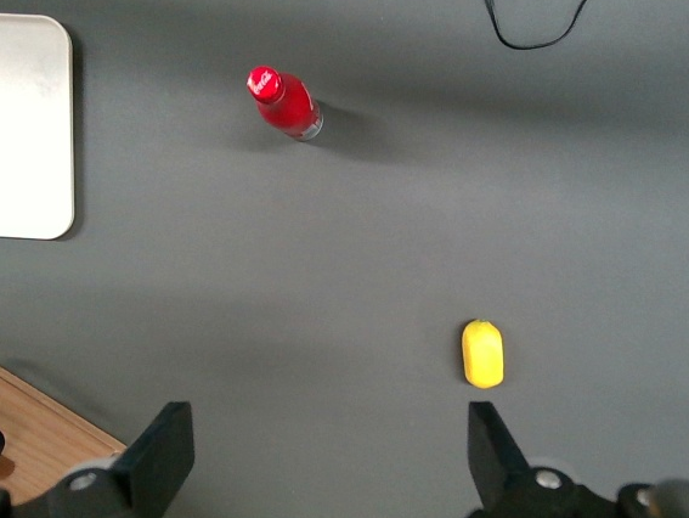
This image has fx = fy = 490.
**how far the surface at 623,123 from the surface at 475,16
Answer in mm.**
I'd say 209 mm.

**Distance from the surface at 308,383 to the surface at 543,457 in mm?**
That's roughly 329 mm.

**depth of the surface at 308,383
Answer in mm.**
Its depth is about 613 mm.

